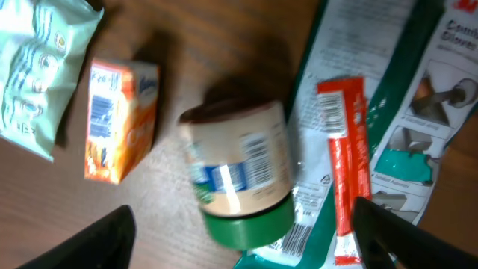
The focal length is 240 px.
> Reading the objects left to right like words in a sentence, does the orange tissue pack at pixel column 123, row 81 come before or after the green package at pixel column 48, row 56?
after
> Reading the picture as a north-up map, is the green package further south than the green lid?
no
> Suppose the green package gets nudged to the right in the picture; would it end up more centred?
yes
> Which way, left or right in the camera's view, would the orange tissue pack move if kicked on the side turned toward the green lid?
left
